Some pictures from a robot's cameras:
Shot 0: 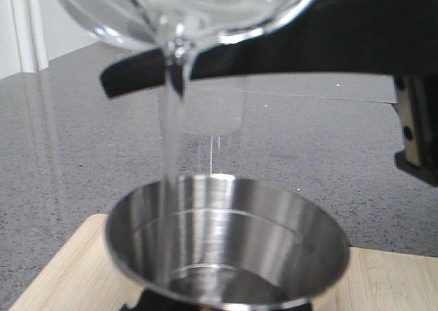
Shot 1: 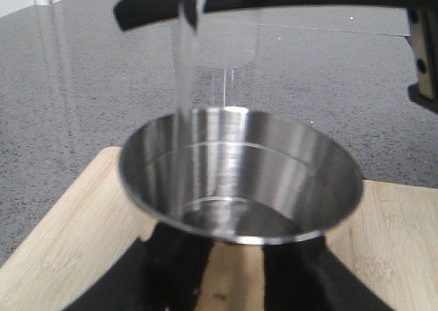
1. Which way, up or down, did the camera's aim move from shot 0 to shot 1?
Down.
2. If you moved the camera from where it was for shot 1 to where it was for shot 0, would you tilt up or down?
Up.
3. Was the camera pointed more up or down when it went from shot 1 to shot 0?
Up.
